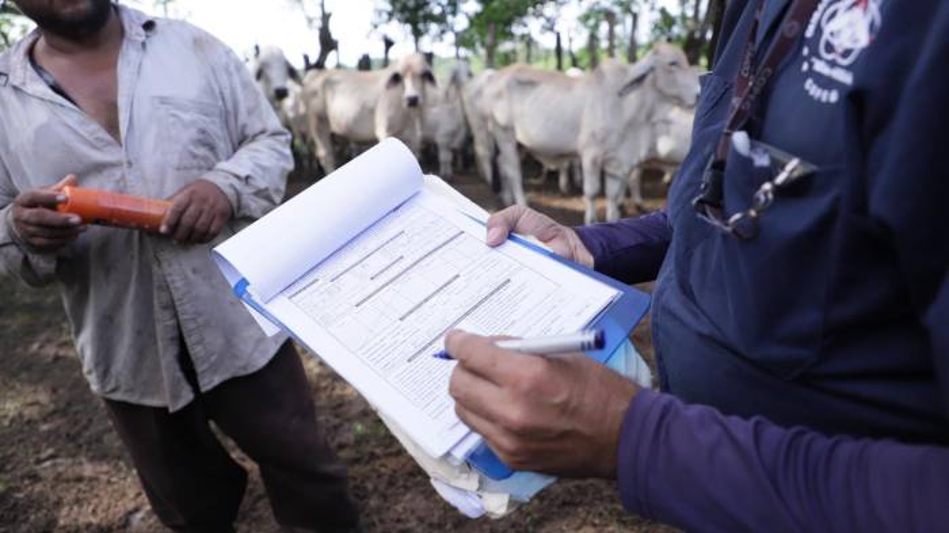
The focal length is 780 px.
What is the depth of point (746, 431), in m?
0.45
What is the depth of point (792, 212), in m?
0.45
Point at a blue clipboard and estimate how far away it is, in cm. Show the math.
Position in the image: (608, 323)
Endpoints: (246, 303), (644, 315)
Size in the image = sqrt((644 - 246)**2 + (315 - 303)**2) = 398 px
Actual size ~ 29.9 cm
Depth = focal length * actual size / size in the image = 780 * 29.9 / 398 = 58.6 cm
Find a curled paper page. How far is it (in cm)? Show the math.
Position in the image: (311, 214)
Endpoints: (229, 280), (414, 158)
Size in the image = sqrt((414 - 229)**2 + (280 - 158)**2) = 222 px
Actual size ~ 18.7 cm
Depth = focal length * actual size / size in the image = 780 * 18.7 / 222 = 65.7 cm
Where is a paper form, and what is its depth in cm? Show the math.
Position in the image: (399, 284)
Endpoints: (223, 243), (586, 324)
Size in the image = sqrt((586 - 223)**2 + (324 - 243)**2) = 372 px
Actual size ~ 29.8 cm
Depth = focal length * actual size / size in the image = 780 * 29.8 / 372 = 62.5 cm
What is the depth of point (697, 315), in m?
0.54
